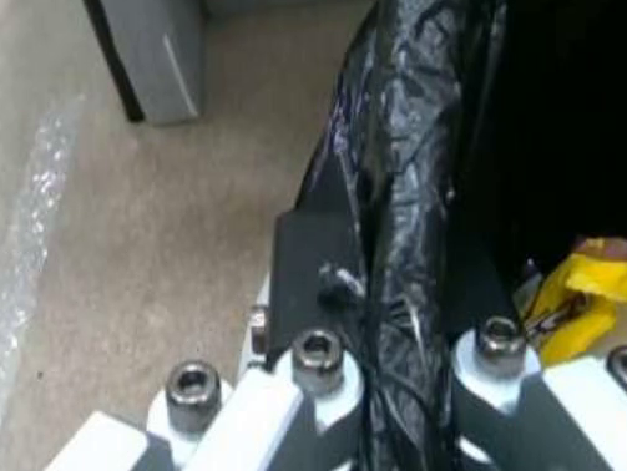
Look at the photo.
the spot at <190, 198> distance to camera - 54.8 cm
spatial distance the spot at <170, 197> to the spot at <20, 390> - 17.4 cm
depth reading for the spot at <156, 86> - 54.2 cm
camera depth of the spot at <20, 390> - 47.5 cm
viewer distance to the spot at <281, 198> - 54.6 cm
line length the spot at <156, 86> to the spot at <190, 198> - 8.2 cm
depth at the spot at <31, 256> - 53.3 cm
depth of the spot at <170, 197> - 55.0 cm
